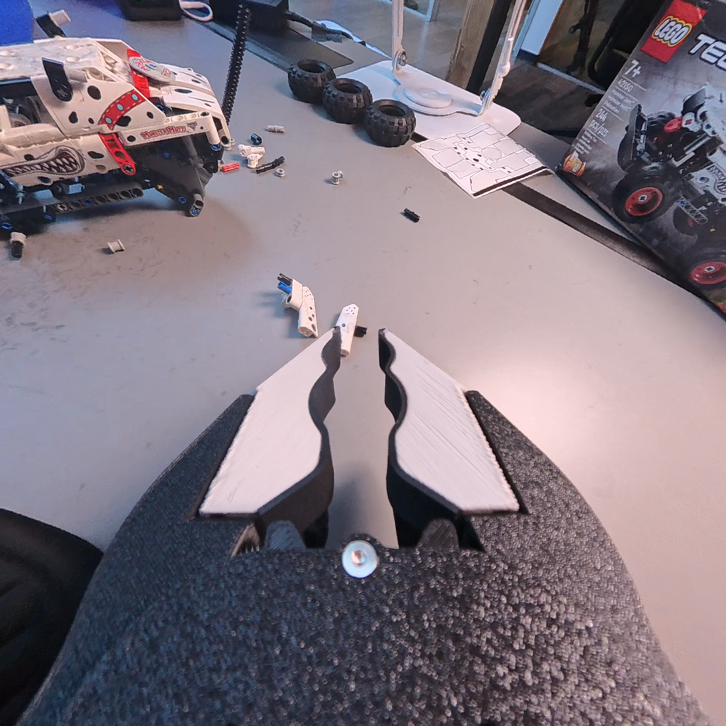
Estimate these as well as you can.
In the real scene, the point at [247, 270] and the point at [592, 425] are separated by 257 mm, point to point.
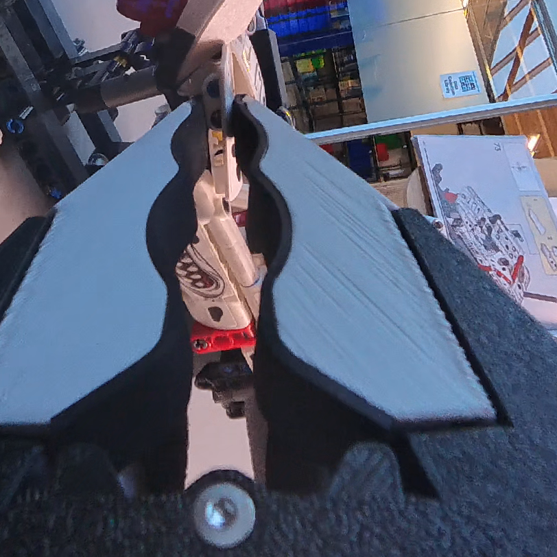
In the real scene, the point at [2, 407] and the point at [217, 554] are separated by 31 mm, point to point.
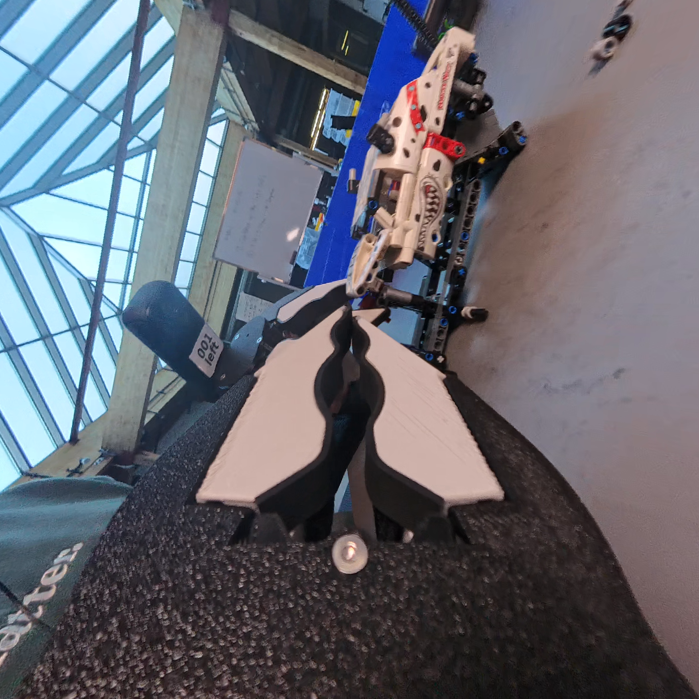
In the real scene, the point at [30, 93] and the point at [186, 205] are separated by 2207 mm, point to point.
